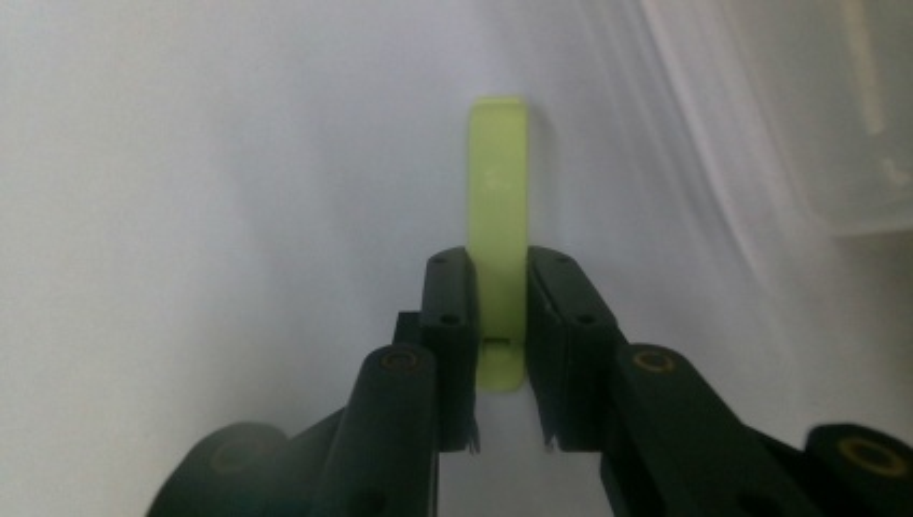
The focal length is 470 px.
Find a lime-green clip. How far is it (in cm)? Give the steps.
Location: (496, 246)
Endpoints: (497, 98), (497, 388)
Size in pixels = 388 − 98 = 290 px
Actual size ≈ 5.6 cm
Depth = focal length × actual size / size in pixels = 470 × 5.6 / 290 = 9.1 cm
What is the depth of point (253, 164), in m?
0.125
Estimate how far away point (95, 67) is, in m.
0.132
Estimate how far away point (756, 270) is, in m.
0.105
